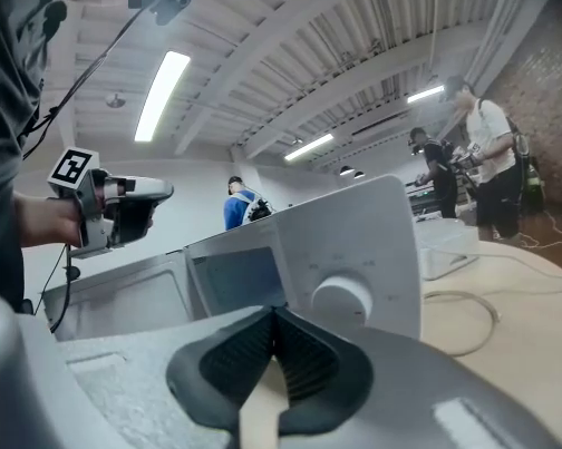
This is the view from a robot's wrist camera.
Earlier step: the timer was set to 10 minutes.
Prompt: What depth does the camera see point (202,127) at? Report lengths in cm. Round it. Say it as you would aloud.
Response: two hundred fifty-five centimetres

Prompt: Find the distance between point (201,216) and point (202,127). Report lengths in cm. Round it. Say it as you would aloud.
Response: one hundred fifty-nine centimetres

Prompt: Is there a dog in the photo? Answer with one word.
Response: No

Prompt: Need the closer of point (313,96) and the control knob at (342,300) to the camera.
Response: the control knob at (342,300)

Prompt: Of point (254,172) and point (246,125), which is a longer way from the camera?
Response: point (254,172)

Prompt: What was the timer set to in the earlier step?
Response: The timer was set to 10 minutes.

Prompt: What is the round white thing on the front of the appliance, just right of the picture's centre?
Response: A knob

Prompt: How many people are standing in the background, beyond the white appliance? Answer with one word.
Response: Three

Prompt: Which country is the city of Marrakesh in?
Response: Morocco

